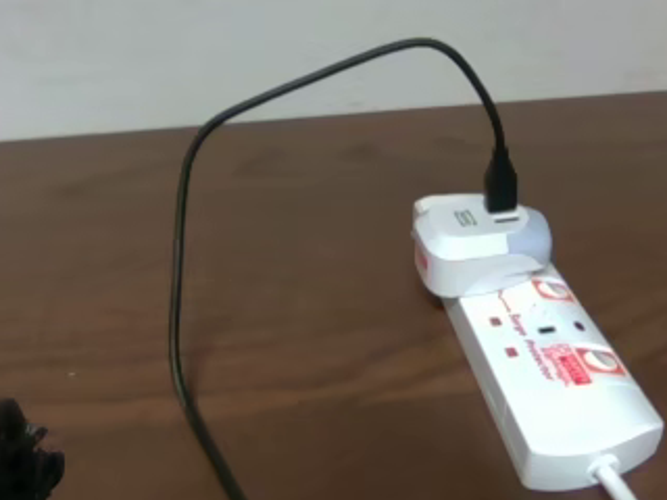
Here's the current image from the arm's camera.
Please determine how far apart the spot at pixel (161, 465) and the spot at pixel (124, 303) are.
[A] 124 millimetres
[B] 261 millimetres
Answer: [A] 124 millimetres
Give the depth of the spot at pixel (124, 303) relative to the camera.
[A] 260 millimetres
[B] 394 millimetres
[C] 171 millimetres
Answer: [B] 394 millimetres
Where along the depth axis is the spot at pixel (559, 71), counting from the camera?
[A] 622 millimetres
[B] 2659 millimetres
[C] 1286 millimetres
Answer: [A] 622 millimetres
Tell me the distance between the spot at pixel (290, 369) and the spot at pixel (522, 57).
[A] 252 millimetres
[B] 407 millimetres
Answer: [B] 407 millimetres
